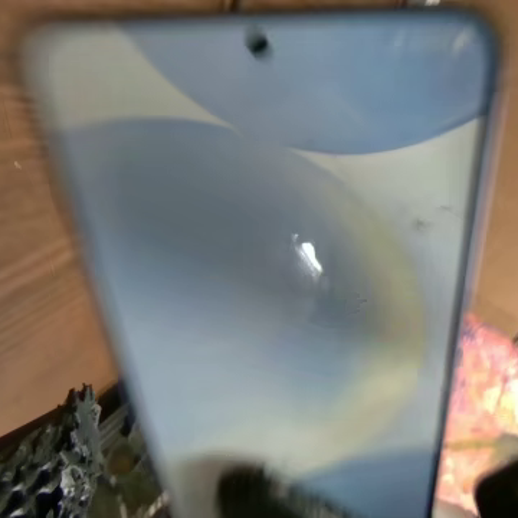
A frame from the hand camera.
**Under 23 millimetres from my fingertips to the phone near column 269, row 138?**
no

